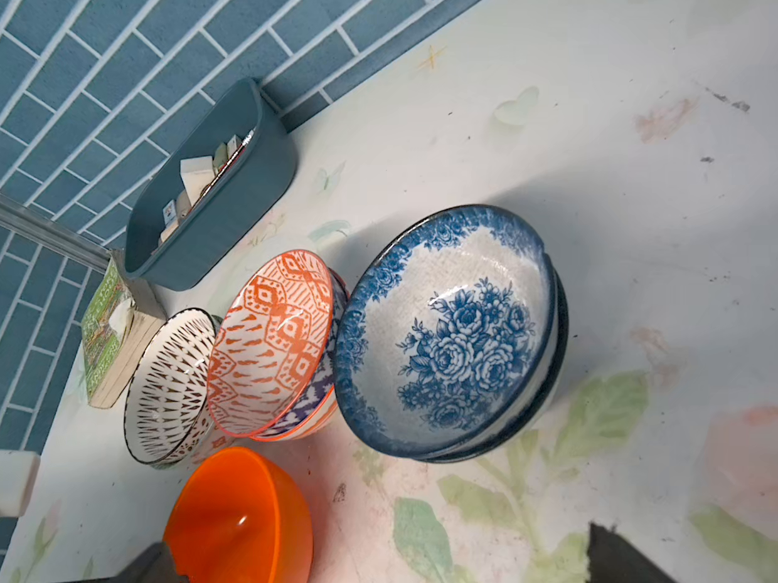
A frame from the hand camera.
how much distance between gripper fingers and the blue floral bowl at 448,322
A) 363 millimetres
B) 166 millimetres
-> B
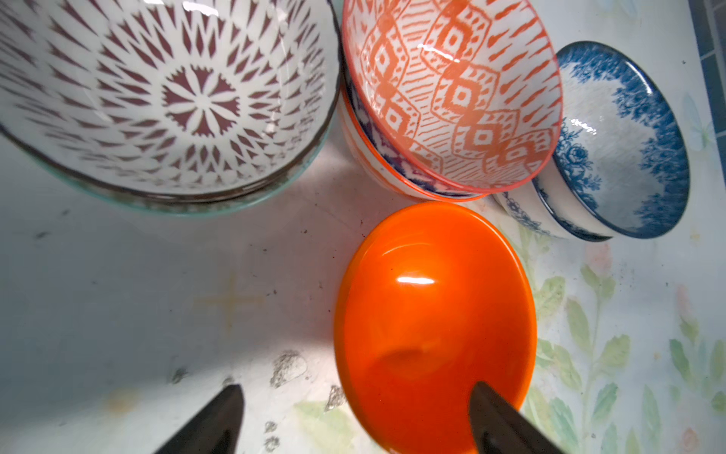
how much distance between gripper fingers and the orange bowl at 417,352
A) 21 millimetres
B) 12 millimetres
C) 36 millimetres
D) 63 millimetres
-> D
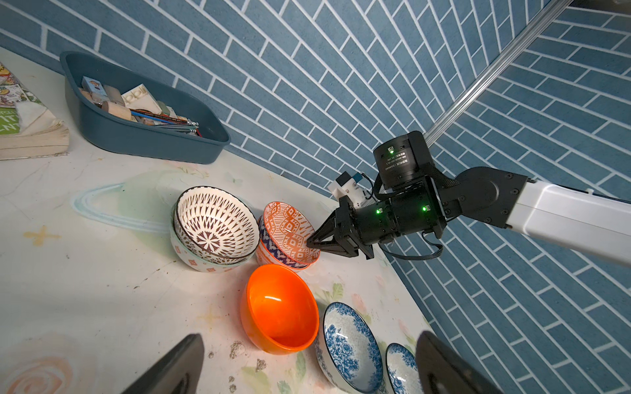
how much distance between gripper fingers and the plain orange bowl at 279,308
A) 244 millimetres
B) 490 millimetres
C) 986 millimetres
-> A
